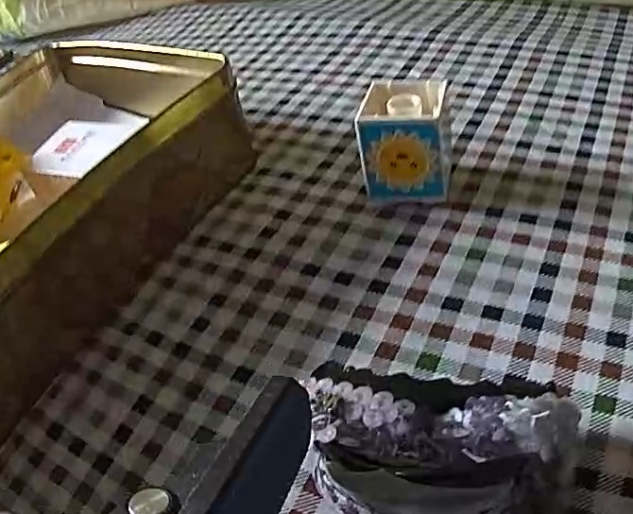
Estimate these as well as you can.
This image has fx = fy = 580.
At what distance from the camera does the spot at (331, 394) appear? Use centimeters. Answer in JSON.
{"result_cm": 13.6}
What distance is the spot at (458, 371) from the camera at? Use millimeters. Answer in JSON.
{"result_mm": 168}
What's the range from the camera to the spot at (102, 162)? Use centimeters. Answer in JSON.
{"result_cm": 20.4}
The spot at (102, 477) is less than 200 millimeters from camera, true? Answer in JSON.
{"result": true}
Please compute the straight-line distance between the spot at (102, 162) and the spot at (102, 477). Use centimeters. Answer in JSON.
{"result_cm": 10.8}
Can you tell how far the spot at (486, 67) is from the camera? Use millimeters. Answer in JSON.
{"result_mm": 301}
